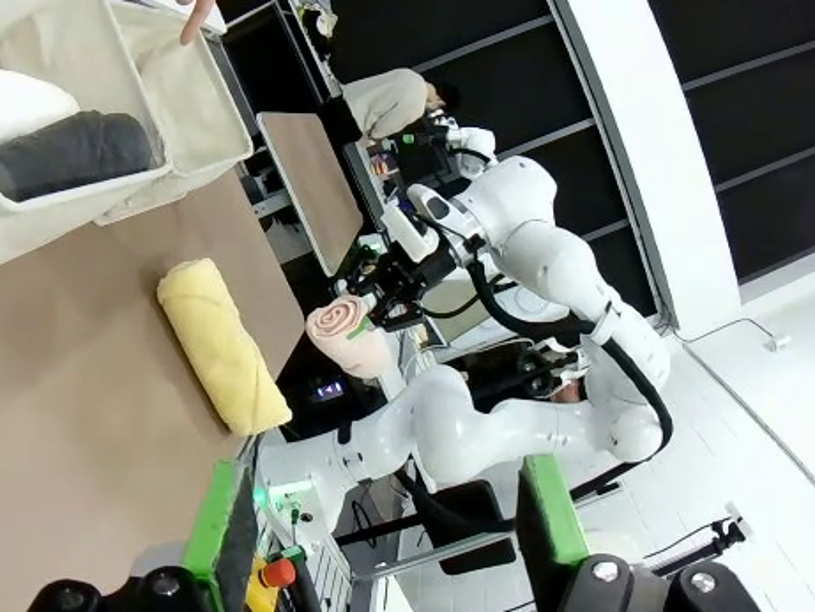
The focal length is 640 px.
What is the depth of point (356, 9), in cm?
384.6
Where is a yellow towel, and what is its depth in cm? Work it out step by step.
Pixel: (228, 363)
Edges: (179, 265), (262, 431)
Span in pixels = sqrt((262 - 179)^2 + (431 - 265)^2) = 186 px
Real span: about 21.4 cm
Distance = focal length * real span / span in pixels = 640 * 21.4 / 186 = 73.6 cm
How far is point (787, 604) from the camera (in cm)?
209.3
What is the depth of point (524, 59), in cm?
394.9
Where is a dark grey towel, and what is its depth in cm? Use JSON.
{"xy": [87, 149], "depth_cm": 46.2}
